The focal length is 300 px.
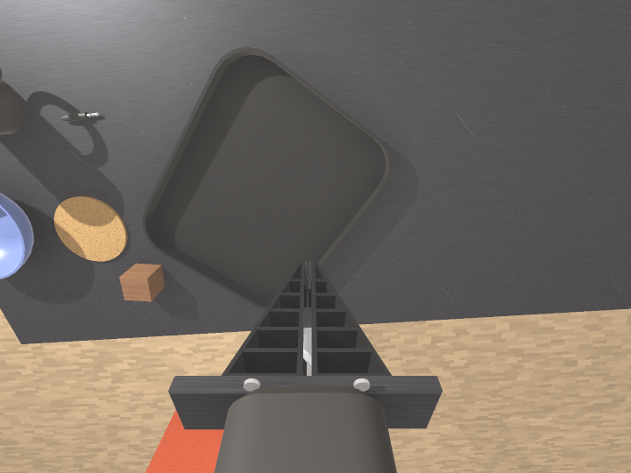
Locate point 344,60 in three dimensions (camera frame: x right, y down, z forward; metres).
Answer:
(0.033, -0.198, 0.336)

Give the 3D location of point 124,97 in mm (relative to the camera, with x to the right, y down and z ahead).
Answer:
(-225, -164, 355)

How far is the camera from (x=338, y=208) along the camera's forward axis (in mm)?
400

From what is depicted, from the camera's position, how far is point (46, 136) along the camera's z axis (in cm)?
37.3

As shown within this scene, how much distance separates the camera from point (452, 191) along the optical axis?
39.2cm

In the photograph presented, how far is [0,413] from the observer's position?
1.68 meters

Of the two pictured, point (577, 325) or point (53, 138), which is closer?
point (53, 138)

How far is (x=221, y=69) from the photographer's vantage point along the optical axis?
32.9 cm

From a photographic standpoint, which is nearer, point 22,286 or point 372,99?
point 372,99

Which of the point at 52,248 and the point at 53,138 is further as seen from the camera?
the point at 52,248

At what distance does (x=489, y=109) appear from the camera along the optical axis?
35.3cm

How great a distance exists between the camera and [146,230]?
39.4 cm

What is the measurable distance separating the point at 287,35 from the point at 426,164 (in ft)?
0.72

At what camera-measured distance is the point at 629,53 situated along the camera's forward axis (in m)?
0.33

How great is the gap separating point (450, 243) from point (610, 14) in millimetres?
292

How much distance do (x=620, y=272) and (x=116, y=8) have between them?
0.73m

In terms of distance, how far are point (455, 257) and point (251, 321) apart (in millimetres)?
322
